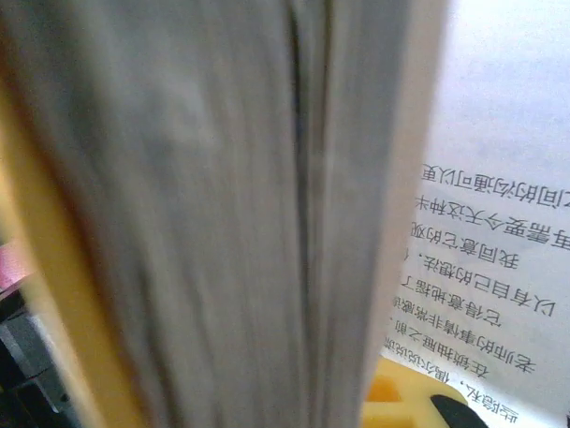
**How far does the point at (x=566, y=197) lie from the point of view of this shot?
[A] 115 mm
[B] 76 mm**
[B]

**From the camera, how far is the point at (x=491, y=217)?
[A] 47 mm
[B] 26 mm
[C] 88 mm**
[C]

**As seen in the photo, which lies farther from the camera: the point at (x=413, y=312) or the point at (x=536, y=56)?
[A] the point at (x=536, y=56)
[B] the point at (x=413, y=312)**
[B]

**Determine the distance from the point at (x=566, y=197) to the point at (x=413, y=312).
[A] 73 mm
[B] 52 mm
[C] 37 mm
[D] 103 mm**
[B]

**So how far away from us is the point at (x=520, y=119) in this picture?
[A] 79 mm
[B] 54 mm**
[A]

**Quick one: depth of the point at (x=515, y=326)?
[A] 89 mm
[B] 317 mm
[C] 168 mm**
[A]

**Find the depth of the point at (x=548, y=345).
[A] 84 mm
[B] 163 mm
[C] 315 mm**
[A]

